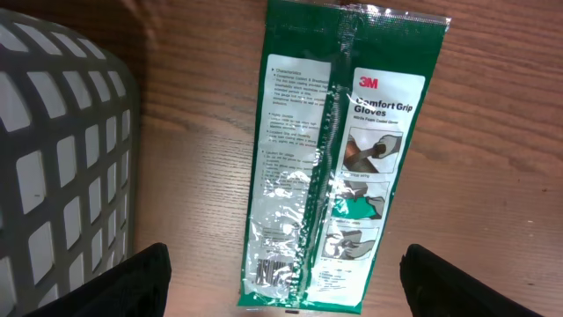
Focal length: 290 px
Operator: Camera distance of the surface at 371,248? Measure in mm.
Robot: 284 mm
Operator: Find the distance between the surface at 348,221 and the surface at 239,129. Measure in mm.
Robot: 133 mm
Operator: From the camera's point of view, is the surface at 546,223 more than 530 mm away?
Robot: no
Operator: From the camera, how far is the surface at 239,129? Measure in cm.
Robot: 25 cm
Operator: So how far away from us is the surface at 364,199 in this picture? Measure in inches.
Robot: 10 in
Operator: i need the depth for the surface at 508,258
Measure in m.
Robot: 0.31 m
